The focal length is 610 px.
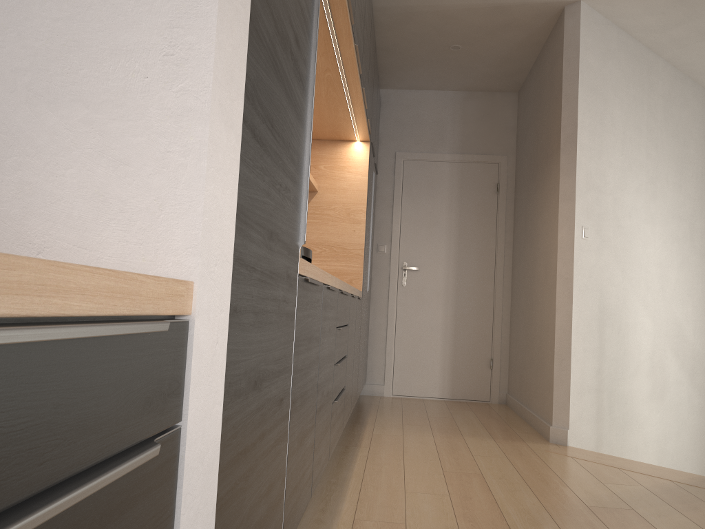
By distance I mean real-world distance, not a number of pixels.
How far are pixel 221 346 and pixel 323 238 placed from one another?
329cm

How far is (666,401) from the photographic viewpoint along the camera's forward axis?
4.44m

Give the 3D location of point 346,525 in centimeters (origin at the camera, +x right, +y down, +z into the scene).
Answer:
(-2, 88, 206)

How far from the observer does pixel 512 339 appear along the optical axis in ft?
16.6

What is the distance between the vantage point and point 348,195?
415 centimetres

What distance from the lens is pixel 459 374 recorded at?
521 centimetres

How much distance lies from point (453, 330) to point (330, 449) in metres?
2.90

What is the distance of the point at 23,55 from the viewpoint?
792 mm

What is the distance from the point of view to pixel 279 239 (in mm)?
1257

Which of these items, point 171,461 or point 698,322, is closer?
point 171,461

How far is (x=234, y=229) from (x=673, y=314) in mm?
4482

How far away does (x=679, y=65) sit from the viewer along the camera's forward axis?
4.63m

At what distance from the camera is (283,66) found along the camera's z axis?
1.21 metres

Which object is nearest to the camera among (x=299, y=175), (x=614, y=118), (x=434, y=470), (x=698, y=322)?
(x=299, y=175)

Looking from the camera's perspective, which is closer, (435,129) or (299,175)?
(299,175)

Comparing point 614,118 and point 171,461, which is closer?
point 171,461

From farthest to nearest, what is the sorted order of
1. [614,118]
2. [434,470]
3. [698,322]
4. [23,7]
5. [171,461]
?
[698,322], [614,118], [434,470], [23,7], [171,461]

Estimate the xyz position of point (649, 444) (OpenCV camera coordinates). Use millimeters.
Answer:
(2065, 1252, 4244)

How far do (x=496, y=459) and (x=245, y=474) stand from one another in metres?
2.37

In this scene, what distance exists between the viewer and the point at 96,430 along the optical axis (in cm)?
52

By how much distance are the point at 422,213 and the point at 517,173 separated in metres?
0.87

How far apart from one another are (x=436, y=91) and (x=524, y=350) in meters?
2.40

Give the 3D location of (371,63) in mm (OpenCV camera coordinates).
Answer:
(121, -1279, 3891)
